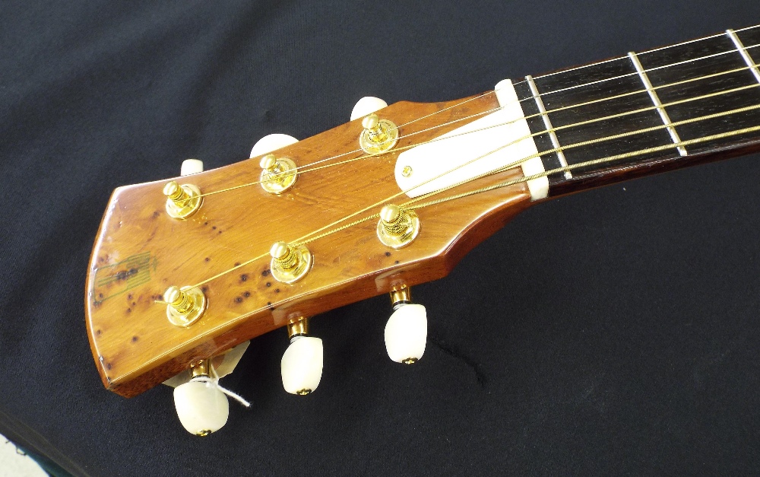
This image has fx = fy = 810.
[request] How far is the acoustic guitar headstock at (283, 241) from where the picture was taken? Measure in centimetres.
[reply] 28.2cm
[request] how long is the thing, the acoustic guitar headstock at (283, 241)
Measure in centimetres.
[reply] 16.3cm
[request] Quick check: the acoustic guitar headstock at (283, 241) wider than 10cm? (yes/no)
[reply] no
